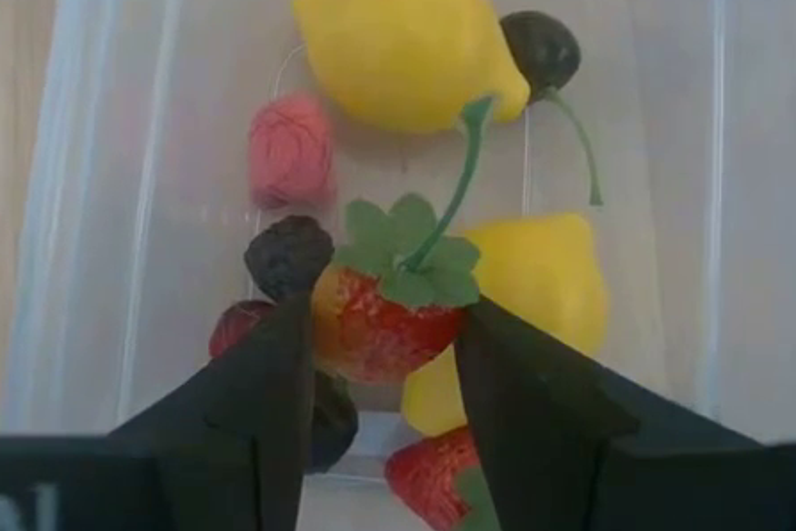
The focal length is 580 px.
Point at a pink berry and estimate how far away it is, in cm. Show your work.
Location: (291, 152)
Opposite edges: (291, 95), (291, 204)
Size in pixels = 204 - 95 = 109 px
Real size ≈ 2.8 cm
Distance = focal length × real size / size in pixels = 580 × 2.8 / 109 = 14.9 cm
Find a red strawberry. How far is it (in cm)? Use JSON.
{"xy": [367, 326], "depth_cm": 9.9}
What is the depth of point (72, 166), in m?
0.175
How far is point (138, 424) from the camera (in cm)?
6.2
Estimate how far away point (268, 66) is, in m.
0.181
